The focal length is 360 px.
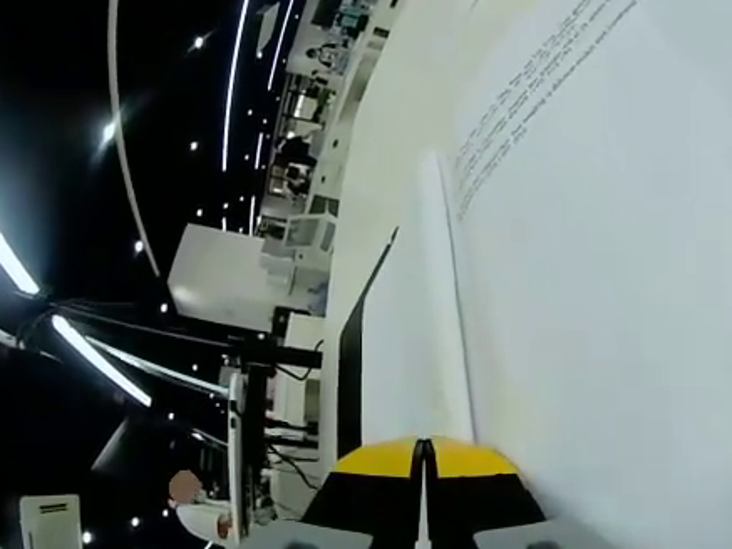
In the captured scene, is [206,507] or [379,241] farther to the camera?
[206,507]

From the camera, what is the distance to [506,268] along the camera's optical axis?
109 millimetres

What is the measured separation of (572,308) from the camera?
77 millimetres

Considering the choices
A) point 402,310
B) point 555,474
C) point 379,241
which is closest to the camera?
point 555,474

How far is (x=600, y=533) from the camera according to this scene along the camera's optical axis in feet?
0.156

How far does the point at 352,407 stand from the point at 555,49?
0.316 m

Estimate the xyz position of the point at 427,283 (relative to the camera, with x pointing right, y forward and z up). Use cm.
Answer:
(3.1, 17.6, -0.5)

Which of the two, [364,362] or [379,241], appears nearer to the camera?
[364,362]

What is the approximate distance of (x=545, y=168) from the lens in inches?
3.80

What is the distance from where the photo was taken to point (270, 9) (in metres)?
4.566

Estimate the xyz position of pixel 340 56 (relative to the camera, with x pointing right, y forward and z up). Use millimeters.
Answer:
(-516, 4906, 3501)

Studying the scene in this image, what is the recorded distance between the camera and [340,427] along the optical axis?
0.353 meters

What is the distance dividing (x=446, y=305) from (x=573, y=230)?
73 millimetres

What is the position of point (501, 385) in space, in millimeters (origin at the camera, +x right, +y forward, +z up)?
(41, 100, -35)

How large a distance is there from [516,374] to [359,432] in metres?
0.220

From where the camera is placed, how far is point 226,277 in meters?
4.306

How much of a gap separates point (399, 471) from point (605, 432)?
5.4 cm

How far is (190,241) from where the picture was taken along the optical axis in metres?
4.485

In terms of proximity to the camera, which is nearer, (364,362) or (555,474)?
(555,474)

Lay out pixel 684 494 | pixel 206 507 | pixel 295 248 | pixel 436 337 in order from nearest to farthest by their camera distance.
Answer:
pixel 684 494 < pixel 436 337 < pixel 206 507 < pixel 295 248

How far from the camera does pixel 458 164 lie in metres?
0.162

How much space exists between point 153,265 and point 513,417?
4.802 meters

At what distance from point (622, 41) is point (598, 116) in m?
0.028
